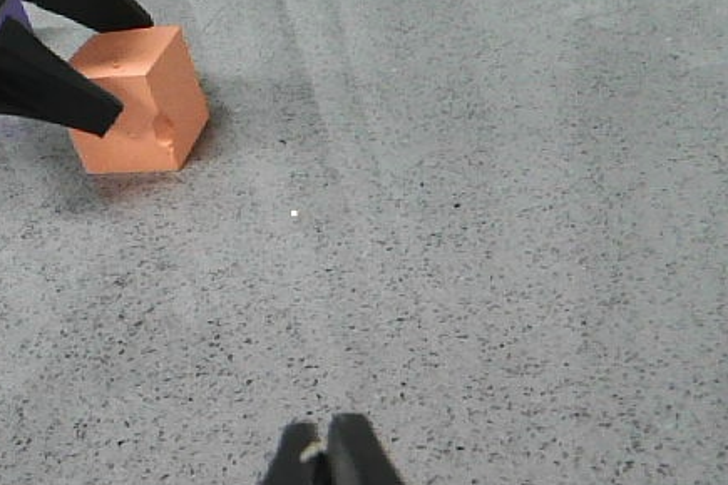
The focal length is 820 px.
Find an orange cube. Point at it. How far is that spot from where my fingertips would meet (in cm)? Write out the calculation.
Where the fingertips would meet: at (343, 482), depth: about 11.7 cm
Orange cube: at (144, 66), depth: about 44.3 cm
Forward = object depth - fingertip depth = 44.3 - 11.7 = 32.6 cm
Right of the fingertips: about -9.8 cm
Down from the fingertips: about -13.4 cm
Total distance = sqrt(forward^2 + right^2 + down^2) = sqrt(32.6^2 + (-9.8)^2 + (-13.4)^2) = 36.6 cm
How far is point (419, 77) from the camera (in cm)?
50.9
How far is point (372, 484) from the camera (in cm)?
9.2
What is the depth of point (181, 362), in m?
0.350
